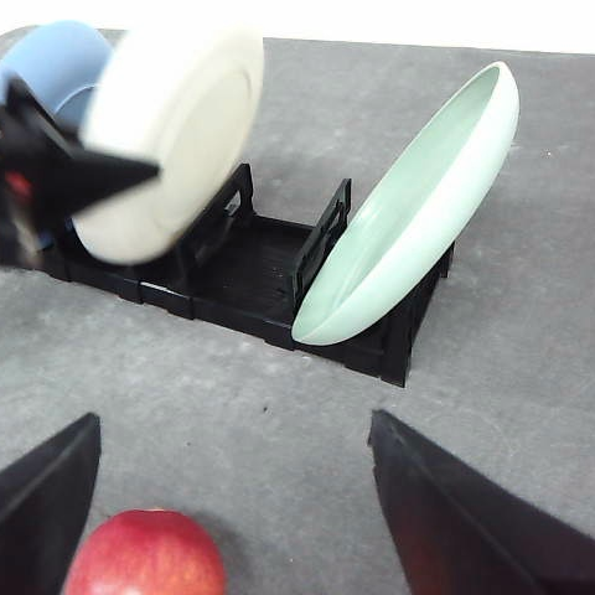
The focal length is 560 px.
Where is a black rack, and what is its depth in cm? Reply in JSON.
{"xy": [241, 272], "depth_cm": 46.8}
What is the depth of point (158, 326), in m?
0.448
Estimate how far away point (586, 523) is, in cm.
29.9
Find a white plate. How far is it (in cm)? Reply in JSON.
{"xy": [423, 203], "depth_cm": 25.6}
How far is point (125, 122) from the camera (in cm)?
30.6
